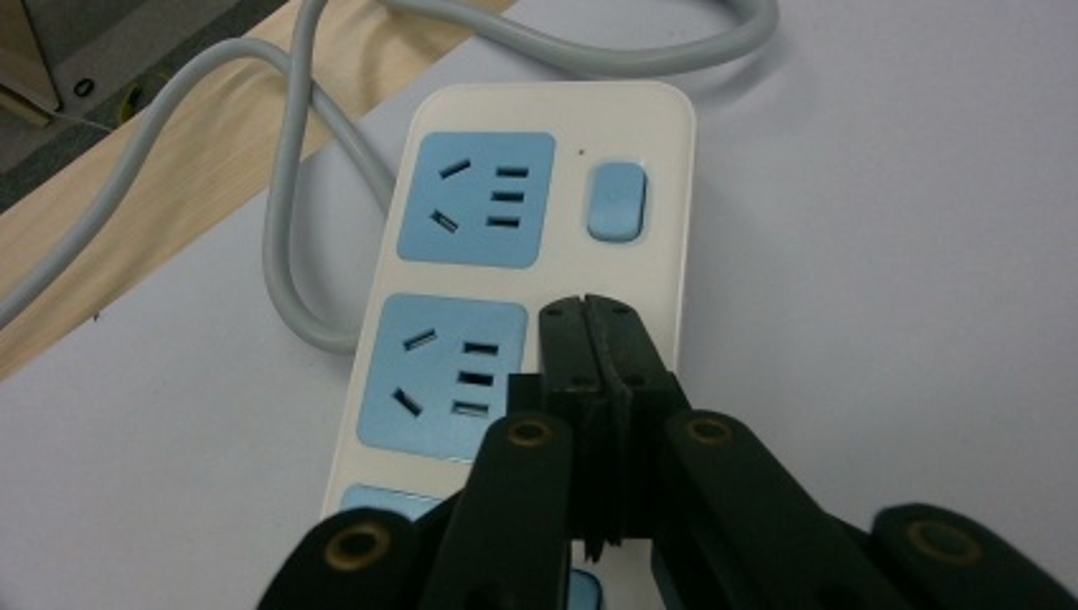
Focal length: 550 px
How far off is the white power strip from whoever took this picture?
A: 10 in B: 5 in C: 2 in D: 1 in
B
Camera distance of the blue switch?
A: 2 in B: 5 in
B
